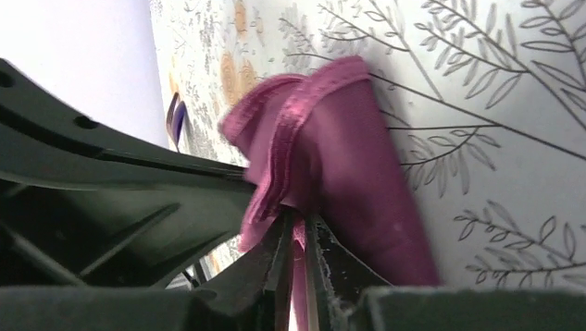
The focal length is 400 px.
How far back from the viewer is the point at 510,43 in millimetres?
80

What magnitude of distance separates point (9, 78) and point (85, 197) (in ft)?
0.182

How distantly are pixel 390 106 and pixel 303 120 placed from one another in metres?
0.027

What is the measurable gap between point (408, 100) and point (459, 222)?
0.036 m

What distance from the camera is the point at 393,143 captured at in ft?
0.399

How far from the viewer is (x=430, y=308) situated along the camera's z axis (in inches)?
1.27

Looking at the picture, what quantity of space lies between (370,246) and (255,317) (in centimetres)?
6.3

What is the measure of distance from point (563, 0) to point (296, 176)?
0.084 m

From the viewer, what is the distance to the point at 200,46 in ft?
1.080

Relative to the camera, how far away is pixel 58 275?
0.490 ft

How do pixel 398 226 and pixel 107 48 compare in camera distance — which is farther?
pixel 107 48

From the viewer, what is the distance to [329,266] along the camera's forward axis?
9.1cm

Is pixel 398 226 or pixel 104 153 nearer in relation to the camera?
pixel 398 226

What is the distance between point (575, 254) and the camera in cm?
7.6

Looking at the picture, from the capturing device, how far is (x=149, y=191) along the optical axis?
0.144 m

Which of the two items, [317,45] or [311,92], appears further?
[317,45]

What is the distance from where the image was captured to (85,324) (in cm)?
3.2

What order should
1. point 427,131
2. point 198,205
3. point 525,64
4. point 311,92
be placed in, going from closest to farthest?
point 525,64 → point 427,131 → point 311,92 → point 198,205

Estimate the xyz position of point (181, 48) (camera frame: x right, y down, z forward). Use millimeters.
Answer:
(-111, -118, 405)

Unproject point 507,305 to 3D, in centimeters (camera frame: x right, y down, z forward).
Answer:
(1.8, 1.1, 3.2)

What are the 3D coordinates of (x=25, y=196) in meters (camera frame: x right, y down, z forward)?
(-0.095, 0.011, 0.143)

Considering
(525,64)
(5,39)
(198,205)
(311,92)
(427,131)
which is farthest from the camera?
(5,39)

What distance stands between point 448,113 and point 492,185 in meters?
0.021
